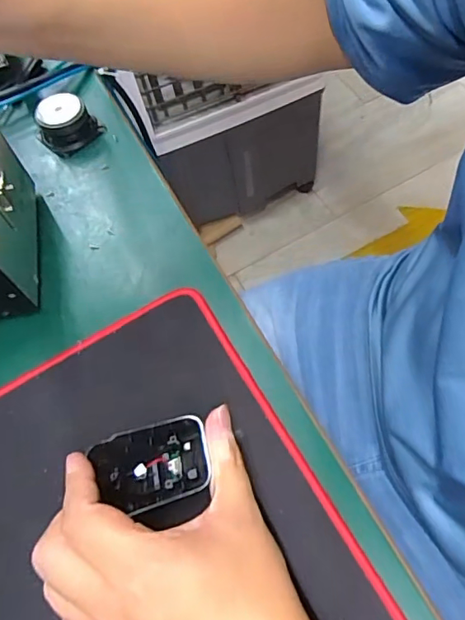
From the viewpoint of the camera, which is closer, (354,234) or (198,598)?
(198,598)

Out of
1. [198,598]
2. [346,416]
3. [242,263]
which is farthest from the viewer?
[242,263]

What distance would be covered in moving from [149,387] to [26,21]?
245 mm

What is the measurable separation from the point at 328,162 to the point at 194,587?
3.975 ft

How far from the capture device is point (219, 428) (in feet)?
1.027

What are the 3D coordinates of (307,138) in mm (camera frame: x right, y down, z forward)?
(172, -392, 1129)

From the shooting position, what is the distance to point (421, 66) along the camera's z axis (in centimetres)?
34.0

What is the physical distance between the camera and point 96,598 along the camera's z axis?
0.873ft

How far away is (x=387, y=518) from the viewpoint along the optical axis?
450 millimetres

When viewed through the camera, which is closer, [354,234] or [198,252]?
[198,252]

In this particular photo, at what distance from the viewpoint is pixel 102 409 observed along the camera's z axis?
38.3 cm

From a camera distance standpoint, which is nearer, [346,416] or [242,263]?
[346,416]

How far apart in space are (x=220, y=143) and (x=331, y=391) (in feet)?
2.092

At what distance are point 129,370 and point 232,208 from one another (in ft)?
2.847

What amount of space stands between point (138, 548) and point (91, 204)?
0.946ft

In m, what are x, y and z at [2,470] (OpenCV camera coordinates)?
(-0.147, 0.102, 0.363)

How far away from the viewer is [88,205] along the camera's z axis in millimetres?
449

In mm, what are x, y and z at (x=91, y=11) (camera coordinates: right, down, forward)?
(-76, -162, 272)

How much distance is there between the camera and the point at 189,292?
1.303 feet

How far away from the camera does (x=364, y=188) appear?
4.205 ft

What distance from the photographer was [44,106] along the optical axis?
0.466 metres

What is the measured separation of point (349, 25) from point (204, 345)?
24.7 centimetres

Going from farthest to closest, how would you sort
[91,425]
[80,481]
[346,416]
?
1. [346,416]
2. [91,425]
3. [80,481]
